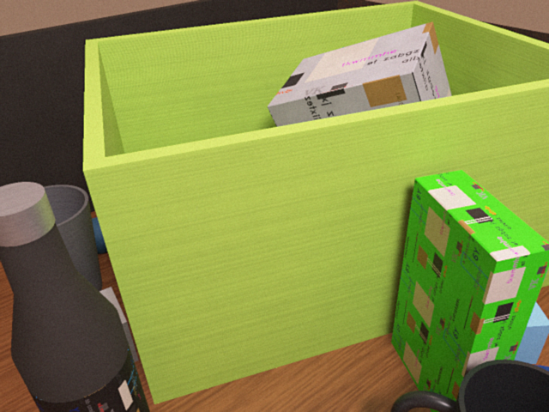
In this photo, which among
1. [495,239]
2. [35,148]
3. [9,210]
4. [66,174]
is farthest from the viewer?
[66,174]

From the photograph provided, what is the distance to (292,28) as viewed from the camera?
557 millimetres

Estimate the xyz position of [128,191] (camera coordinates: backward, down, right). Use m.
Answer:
(-0.283, -0.008, -0.087)

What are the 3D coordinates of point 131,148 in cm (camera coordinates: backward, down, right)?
(-57.2, -6.9, -17.2)

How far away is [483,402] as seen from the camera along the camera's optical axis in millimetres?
318

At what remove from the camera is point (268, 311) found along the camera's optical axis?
37.4 cm

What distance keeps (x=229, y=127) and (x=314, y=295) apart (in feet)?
0.948

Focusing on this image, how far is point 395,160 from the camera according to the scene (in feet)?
1.096

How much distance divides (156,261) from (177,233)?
25 millimetres

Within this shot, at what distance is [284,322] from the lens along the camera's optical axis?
0.387m

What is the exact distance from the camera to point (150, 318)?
34.0cm

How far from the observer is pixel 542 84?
13.66 inches

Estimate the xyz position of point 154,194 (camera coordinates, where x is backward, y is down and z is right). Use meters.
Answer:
(-0.289, -0.007, -0.073)

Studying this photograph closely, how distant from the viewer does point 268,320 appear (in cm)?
38.0

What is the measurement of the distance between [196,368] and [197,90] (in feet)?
1.053

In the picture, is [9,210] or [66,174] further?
[66,174]

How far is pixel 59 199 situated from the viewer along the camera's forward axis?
482 millimetres

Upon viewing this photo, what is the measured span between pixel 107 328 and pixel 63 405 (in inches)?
1.93

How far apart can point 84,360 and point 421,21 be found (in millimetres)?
528

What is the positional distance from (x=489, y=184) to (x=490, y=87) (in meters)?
0.164

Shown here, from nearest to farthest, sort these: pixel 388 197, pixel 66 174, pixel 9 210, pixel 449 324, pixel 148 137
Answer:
pixel 9 210, pixel 449 324, pixel 388 197, pixel 148 137, pixel 66 174

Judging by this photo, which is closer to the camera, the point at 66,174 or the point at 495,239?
the point at 495,239
